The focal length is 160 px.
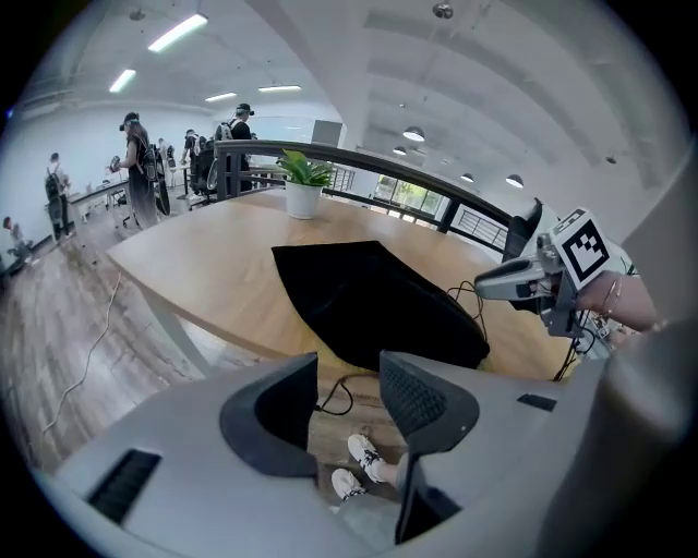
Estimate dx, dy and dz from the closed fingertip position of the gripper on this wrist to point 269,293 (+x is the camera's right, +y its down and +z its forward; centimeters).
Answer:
(-11.2, -2.8, 9.1)

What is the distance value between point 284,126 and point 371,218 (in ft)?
18.189

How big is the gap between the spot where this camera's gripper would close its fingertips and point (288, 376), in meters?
0.053

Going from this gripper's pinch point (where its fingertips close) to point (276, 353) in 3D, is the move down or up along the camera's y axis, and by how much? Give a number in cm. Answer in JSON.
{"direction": "down", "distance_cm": 2.4}

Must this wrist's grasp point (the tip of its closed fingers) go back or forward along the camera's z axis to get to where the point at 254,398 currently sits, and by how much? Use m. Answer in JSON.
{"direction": "back", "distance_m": 0.057}

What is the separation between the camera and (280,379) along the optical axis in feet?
0.229

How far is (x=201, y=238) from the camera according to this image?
0.264 metres

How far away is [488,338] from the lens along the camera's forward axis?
0.218m

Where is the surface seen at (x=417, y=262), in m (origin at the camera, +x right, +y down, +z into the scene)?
(0.168, -0.031, 0.393)

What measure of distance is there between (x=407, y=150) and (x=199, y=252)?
6775mm

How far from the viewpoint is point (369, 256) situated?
0.322 m

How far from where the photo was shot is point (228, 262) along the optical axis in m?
0.229

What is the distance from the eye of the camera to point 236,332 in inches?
5.74

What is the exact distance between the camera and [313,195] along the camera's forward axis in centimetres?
41.3

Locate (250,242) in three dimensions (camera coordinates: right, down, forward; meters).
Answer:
(-0.194, -0.063, 0.290)

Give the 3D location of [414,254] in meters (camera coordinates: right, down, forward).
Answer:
(0.180, -0.056, 0.435)

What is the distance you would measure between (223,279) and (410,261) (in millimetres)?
382

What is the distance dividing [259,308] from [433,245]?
0.579m

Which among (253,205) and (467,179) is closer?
(253,205)

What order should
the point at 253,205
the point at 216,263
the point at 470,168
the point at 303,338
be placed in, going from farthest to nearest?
1. the point at 470,168
2. the point at 253,205
3. the point at 216,263
4. the point at 303,338

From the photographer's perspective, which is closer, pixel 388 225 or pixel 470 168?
pixel 388 225

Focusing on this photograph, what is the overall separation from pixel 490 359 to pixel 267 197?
806 millimetres

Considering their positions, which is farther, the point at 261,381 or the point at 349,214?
the point at 349,214

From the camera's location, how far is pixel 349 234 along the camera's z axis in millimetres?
430

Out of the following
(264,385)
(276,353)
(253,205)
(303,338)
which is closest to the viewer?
(264,385)

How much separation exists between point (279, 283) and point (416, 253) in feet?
1.202

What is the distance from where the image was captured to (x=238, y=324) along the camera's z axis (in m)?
0.154
